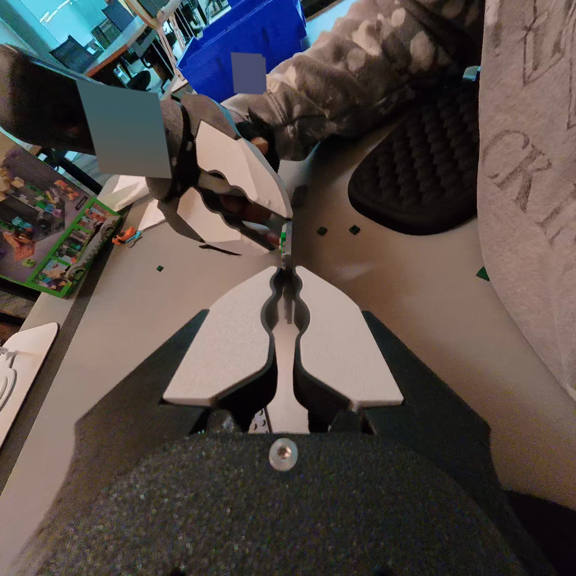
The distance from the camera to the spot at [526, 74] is fourteen centimetres.
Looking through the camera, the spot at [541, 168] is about fourteen centimetres away.
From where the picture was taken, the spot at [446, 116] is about twenty-four centimetres away.
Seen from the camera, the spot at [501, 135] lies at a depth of sixteen centimetres.
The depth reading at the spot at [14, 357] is forty-one centimetres.
